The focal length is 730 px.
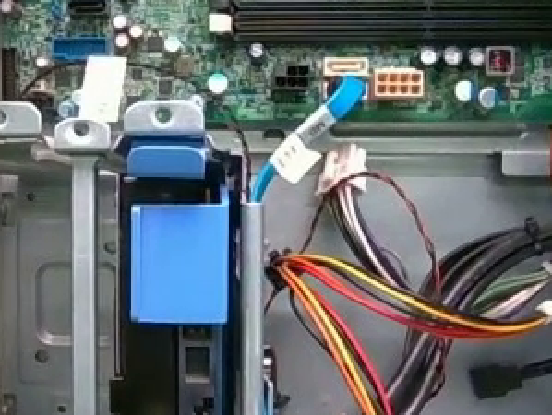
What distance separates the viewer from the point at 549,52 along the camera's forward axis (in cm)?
31.2

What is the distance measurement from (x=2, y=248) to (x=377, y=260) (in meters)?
0.158

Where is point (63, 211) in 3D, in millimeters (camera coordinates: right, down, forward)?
(-92, 2, 308)

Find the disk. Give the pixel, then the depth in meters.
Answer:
(180,262), 0.159 meters

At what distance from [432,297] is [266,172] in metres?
0.075

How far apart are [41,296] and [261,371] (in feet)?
0.548

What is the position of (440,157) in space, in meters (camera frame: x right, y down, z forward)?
(0.067, -0.021, 0.319)

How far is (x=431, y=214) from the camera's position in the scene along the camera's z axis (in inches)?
12.61

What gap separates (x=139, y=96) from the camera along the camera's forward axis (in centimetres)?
29.8

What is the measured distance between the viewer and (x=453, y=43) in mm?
305

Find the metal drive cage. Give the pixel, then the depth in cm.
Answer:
(8,122), 15.4 cm

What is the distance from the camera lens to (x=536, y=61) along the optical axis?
31.2 centimetres

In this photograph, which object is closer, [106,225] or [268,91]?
[106,225]

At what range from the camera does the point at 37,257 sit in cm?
30.8

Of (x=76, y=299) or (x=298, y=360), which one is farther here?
(x=298, y=360)

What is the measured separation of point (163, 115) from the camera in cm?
15.8

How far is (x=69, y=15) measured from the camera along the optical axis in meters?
0.294

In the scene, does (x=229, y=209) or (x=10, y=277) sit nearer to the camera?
(x=229, y=209)

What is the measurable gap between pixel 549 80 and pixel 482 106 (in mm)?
32
